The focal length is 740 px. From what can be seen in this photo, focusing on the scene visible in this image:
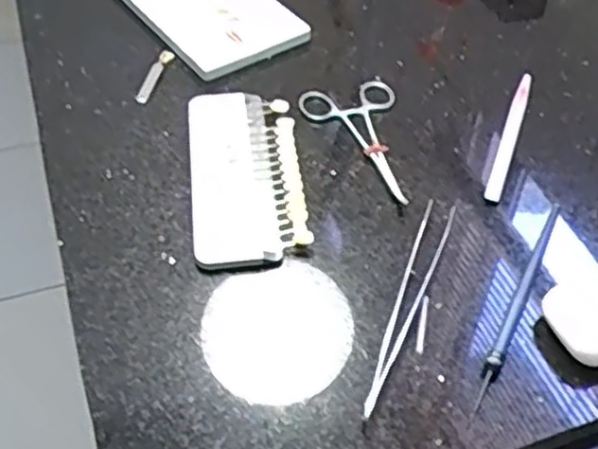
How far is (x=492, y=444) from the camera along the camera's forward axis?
0.353m

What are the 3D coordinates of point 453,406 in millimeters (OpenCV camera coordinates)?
(77, 91, 367)

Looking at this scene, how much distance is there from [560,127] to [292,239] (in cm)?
21.7

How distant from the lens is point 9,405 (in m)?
1.511

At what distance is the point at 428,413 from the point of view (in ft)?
1.196

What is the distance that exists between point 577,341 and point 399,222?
0.126m

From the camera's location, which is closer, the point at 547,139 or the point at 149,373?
the point at 149,373

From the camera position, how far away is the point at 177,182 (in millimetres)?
467

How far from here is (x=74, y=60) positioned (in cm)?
53.1

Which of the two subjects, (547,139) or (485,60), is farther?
(485,60)

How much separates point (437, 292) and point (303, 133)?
15.0 cm

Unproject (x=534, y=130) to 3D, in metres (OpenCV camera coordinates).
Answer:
(0.163, -0.065, 0.506)

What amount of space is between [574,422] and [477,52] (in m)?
0.310

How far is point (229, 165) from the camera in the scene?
1.536ft

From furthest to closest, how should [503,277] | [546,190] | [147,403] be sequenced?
[546,190]
[503,277]
[147,403]

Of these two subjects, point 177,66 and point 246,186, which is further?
point 177,66

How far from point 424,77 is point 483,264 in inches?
6.97

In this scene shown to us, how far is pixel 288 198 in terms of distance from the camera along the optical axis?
45.0 centimetres

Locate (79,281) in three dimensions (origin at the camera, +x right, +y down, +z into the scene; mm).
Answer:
(-121, 31, 416)

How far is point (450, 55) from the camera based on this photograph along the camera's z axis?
22.15 inches

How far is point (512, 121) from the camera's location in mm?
510

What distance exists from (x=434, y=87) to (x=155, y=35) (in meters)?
0.210

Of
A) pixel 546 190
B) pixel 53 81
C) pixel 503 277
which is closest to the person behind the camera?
pixel 503 277
